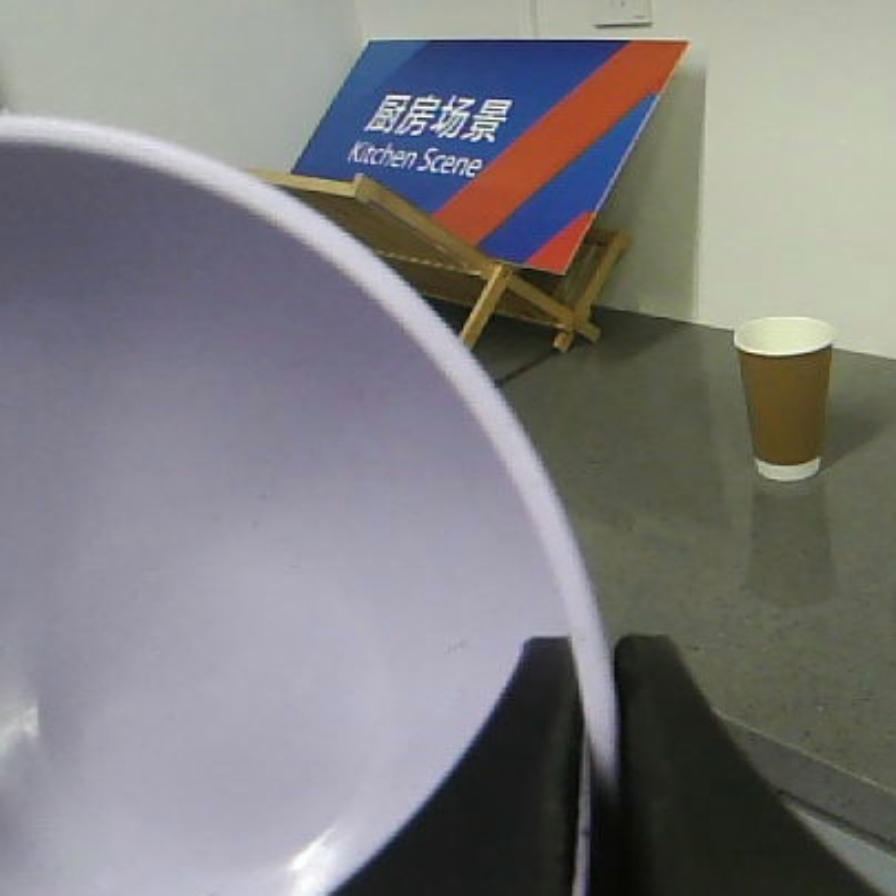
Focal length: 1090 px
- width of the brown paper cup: 6.7 cm
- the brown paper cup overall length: 14.8 cm
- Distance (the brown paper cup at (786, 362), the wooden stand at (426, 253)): 46.6 cm
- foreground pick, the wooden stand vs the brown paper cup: The brown paper cup
